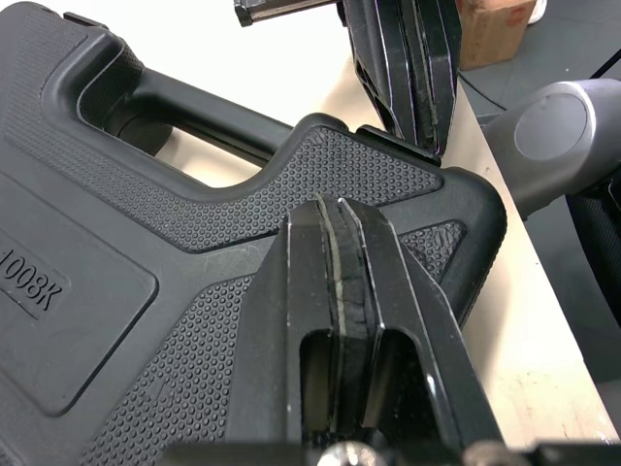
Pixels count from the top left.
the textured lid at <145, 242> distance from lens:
11.7 centimeters
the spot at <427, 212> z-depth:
11.1 centimeters
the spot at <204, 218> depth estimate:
11.7 centimeters
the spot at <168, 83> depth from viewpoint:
17.9 centimeters
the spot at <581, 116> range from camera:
29.9 centimeters
